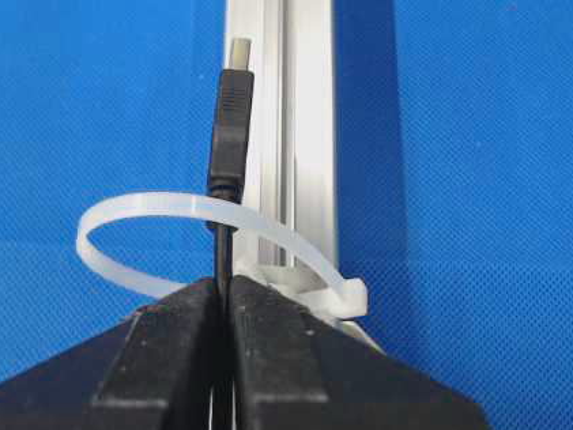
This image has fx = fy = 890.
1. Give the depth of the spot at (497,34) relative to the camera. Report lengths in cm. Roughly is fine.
29 cm
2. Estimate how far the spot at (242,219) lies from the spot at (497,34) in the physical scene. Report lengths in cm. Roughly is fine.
15 cm
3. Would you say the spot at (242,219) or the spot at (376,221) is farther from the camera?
the spot at (376,221)
